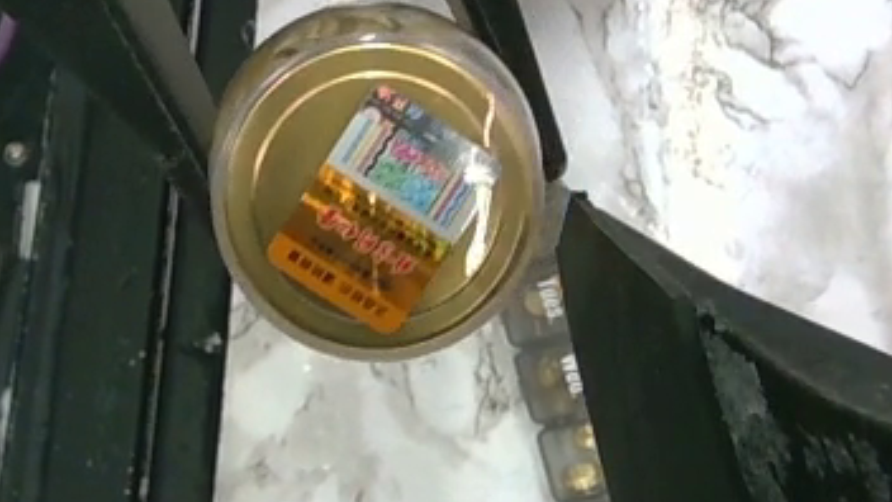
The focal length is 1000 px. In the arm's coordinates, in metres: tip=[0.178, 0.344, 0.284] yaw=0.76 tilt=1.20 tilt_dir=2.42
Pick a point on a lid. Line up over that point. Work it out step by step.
Lid: at (378, 178)
Spot straight below the gripper: (275, 235)
Offset right in the image ~ 0.021 m
Offset up in the image ~ 0.000 m
Image right, in the arm's axes = (cos(yaw), sin(yaw)) = (cos(0.76), sin(0.76)) = (0.725, 0.689)
Image up, in the arm's axes = (-sin(yaw), cos(yaw)) = (-0.689, 0.725)
Move = offset right * image right + offset up * image up = 0.021 * (0.725, 0.689) + 0.000 * (-0.689, 0.725) = (0.015, 0.014) m
Target = tip + move = (0.178, 0.344) + (0.015, 0.014) = (0.193, 0.358) m
Length of the move = sqrt(0.015**2 + 0.014**2) = 0.021 m
Lined up before moving (within 0.02 m)? 0.021 >= 0.02, so no
